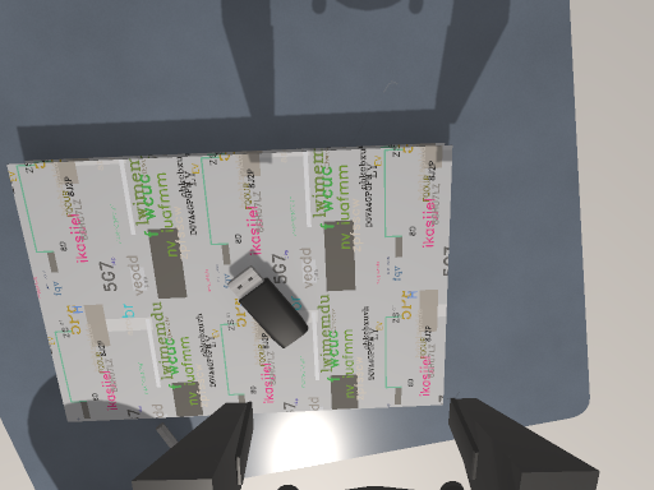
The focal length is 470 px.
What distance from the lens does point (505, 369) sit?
0.249 meters

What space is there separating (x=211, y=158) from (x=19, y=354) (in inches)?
5.84

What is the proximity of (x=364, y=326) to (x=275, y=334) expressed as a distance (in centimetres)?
4.3

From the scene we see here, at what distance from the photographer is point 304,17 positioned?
0.198 m

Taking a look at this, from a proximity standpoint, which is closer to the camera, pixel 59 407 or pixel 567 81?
pixel 567 81

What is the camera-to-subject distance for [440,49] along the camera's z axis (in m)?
0.203

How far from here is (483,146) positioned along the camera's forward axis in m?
0.215

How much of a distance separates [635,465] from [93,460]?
12.05 inches

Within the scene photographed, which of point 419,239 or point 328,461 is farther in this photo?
point 328,461

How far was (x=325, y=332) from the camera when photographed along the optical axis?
22.5cm

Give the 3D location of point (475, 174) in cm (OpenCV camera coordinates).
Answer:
(6.9, -3.3, 21.8)

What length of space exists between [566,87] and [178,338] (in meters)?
0.212

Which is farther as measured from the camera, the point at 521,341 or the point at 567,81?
the point at 521,341

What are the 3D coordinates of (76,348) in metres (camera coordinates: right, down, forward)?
(-0.120, 0.050, 0.226)

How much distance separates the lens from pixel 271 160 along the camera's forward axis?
0.660ft

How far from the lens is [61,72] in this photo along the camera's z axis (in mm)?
203

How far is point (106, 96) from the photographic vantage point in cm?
20.6
